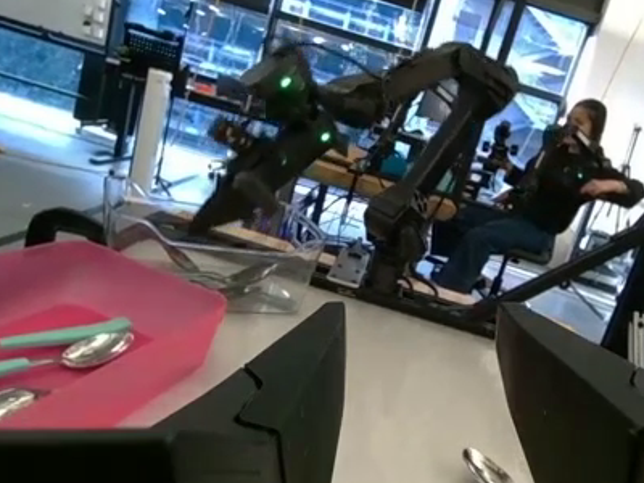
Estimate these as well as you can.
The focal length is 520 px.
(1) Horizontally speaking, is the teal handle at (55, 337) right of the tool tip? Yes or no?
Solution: No.
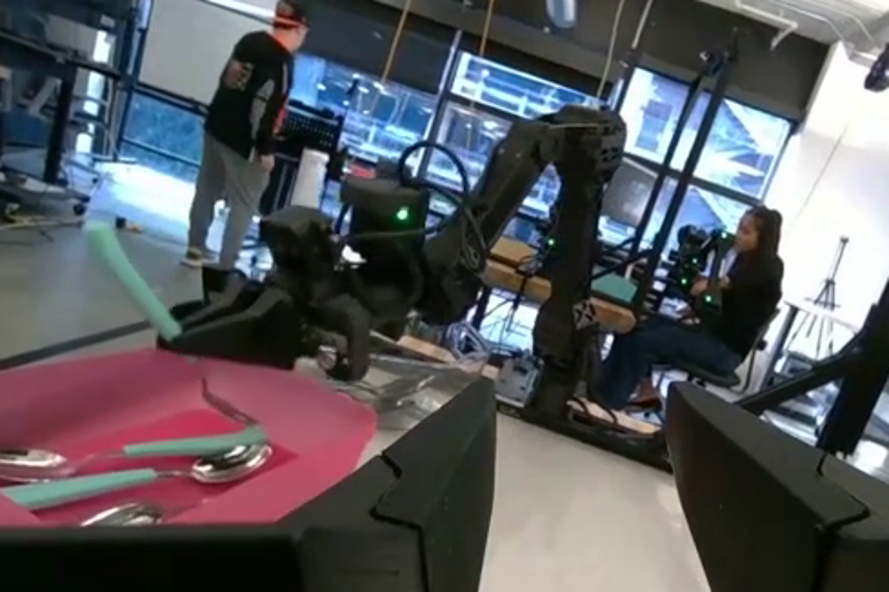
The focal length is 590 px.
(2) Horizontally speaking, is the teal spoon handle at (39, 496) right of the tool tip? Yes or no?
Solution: No.
